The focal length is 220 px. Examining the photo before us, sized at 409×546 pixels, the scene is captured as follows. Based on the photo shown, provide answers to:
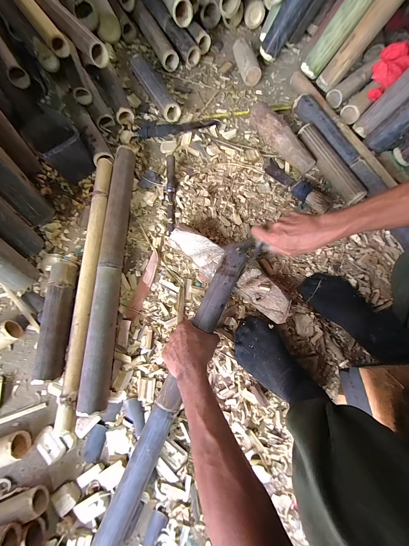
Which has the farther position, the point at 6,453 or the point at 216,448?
the point at 6,453

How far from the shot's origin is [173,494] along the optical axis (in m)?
0.424

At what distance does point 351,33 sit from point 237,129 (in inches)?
14.88

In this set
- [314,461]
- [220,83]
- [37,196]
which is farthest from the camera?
[220,83]

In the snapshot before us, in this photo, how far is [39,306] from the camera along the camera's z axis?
53.3 centimetres

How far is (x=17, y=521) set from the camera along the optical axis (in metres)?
0.372

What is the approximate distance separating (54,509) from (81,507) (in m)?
0.050

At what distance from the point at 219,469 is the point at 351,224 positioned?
0.413 metres

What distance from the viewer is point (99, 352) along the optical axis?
1.477 feet

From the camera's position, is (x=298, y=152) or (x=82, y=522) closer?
(x=82, y=522)

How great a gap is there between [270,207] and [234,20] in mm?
748

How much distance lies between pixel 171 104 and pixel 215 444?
0.810m

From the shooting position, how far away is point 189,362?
0.375 m

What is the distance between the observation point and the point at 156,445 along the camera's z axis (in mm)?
398

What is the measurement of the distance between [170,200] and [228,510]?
60.3 centimetres

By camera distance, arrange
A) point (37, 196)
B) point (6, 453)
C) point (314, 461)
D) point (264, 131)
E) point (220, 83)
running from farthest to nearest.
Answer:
point (220, 83) → point (264, 131) → point (37, 196) → point (6, 453) → point (314, 461)

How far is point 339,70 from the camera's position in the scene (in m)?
0.663

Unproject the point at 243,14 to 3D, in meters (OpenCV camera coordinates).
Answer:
(0.139, -0.923, 0.775)

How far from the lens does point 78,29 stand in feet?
1.761

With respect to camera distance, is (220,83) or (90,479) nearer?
(90,479)

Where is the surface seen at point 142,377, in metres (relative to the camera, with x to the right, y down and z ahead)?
(-0.139, 0.235, 0.487)

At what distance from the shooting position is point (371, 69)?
0.665 meters

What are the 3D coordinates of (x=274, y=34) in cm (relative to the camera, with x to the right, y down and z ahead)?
(22.7, -77.1, 70.3)
